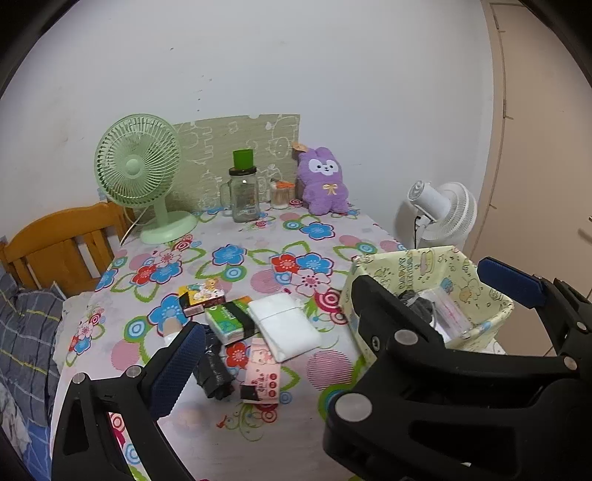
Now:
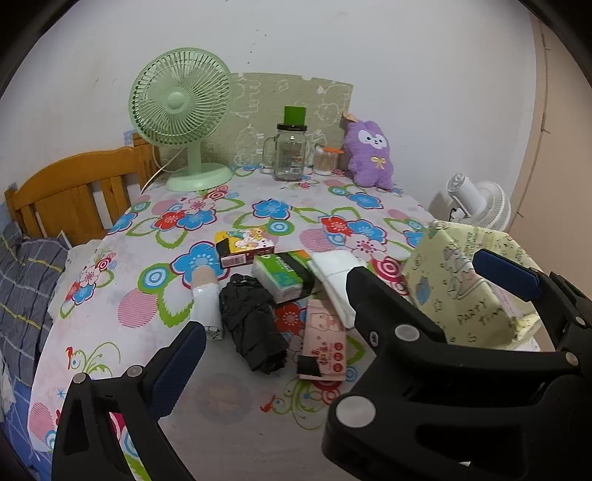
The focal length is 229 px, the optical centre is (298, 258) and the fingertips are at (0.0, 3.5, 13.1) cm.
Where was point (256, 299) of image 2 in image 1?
[210, 342]
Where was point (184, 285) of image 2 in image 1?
[158, 333]
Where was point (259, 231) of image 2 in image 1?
[213, 282]
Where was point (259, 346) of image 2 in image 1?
[211, 378]
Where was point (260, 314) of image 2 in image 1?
[213, 353]
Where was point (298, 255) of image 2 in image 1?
[241, 303]
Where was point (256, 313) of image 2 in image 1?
[209, 353]
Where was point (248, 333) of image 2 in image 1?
[202, 370]
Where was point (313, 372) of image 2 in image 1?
[253, 398]
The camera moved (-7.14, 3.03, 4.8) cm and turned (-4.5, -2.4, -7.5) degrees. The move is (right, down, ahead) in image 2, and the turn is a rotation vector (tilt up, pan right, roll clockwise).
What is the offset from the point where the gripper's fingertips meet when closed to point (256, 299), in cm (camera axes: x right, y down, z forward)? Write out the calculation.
In image 1: (210, 342)
Lens distortion: too large to triangulate
Depth: about 19.7 cm
Right of the camera = (x - centre x) * depth / focal length = (256 - 298) * 19.7 / 229 = -3.6 cm
Down from the camera = (y - centre y) * depth / focal length = (299 - 258) * 19.7 / 229 = 3.5 cm
From the fingertips = (right, down, depth) - fingertips = (-3.6, 3.5, 19.7) - (0.0, 3.5, 13.1) = (-3.6, 0.0, 6.6) cm
Would closing now pinch that exact spot? no
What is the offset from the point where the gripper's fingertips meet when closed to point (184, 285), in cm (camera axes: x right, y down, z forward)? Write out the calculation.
In image 1: (158, 333)
Lens distortion: too large to triangulate
Depth: about 25.0 cm
Right of the camera: about -13.7 cm
Down from the camera: about 3.2 cm
From the fingertips = (right, down, depth) - fingertips = (-13.7, 3.2, 25.0) - (0.0, 3.5, 13.1) = (-13.7, -0.3, 11.9) cm
Would closing now pinch that exact spot? no
